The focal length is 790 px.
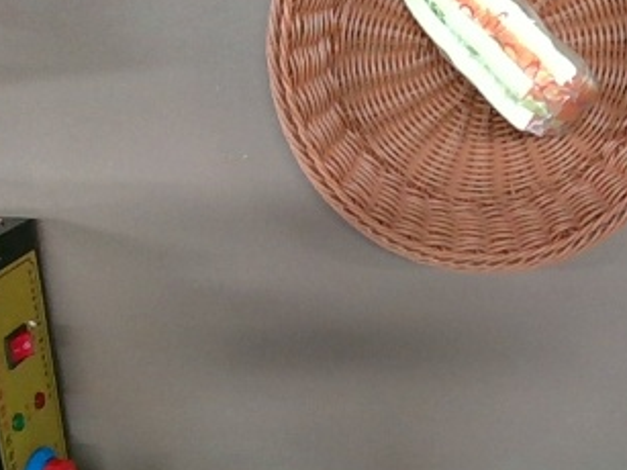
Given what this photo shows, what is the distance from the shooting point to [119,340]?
2.233 ft

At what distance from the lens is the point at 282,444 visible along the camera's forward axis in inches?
27.05

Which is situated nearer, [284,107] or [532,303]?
[284,107]

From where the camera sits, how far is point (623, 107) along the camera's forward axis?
0.56 m

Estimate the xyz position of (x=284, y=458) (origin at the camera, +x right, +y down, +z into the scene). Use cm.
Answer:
(-2.5, 19.8, 69.1)

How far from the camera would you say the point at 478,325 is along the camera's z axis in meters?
0.63

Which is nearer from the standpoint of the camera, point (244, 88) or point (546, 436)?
point (244, 88)

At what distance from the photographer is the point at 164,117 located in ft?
2.04

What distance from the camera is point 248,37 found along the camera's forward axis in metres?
0.60

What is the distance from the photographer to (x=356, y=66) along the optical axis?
1.905 feet

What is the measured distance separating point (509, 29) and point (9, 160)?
0.40m

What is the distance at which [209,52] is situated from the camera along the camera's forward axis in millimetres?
603

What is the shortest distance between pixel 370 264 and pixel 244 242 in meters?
0.10

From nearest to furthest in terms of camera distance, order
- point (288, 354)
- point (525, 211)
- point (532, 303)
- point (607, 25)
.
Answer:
point (607, 25) → point (525, 211) → point (532, 303) → point (288, 354)

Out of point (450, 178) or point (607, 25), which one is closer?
point (607, 25)

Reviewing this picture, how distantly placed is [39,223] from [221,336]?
0.550 ft

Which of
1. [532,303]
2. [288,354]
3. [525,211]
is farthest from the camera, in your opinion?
[288,354]

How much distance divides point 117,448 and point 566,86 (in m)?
0.49

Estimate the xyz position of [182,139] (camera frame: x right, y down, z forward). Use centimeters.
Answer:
(-9.7, -7.0, 62.5)

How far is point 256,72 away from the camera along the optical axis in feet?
1.98

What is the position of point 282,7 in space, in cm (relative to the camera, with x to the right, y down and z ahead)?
(-1.8, -14.6, 53.5)

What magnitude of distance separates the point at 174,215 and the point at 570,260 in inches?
12.31

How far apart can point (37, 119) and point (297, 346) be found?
26.4cm
